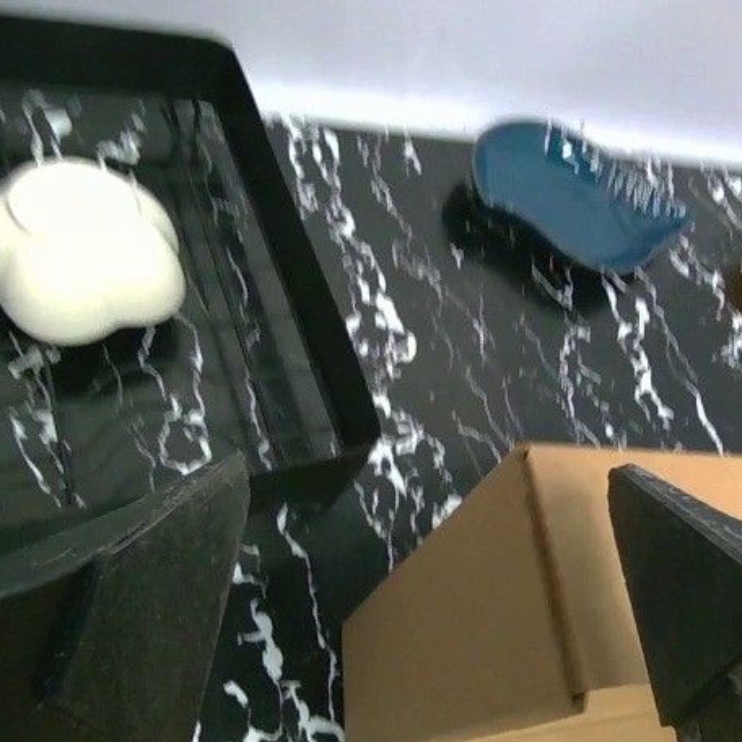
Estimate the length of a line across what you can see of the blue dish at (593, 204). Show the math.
Physical size ≈ 17.1 cm
Opposite edges: (480, 137), (661, 246)
Size in pixels = √((661 - 480)² + (246 - 137)²) = 211 px
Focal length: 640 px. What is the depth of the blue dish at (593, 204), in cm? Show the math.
Depth = focal length × physical size / size in pixels = 640 × 17.1 / 211 = 51.9 cm
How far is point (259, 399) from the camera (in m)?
0.344
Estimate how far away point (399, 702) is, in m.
0.221
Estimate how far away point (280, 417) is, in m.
0.343
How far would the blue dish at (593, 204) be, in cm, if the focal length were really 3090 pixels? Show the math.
Depth = focal length × physical size / size in pixels = 3090 × 17.1 / 211 = 250.4 cm
